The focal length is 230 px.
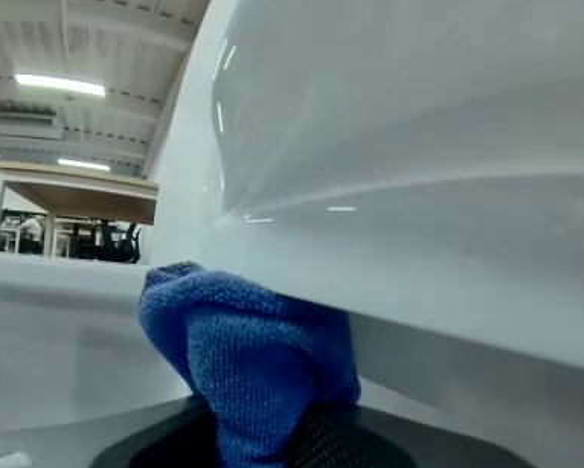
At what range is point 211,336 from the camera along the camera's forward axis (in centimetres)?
6.5

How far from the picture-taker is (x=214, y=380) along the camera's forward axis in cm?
6.4

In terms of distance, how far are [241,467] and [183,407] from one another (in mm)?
35

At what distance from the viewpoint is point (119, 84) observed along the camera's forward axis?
2.557m

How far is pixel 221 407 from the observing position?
63mm

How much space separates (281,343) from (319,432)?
36mm

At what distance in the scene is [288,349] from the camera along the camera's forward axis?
0.070m

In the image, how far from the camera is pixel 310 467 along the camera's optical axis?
6.1 centimetres

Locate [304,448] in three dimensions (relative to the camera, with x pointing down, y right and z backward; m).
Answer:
(0.081, 0.007, -0.066)

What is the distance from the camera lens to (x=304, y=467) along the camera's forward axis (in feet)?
0.208

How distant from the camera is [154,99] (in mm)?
3043

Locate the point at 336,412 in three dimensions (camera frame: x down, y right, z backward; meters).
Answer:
(0.063, 0.018, -0.068)

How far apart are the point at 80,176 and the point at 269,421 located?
1.263m

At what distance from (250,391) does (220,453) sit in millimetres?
35

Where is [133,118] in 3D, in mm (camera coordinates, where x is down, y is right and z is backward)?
(-1980, -2430, -3136)

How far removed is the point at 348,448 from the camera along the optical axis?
0.052 meters
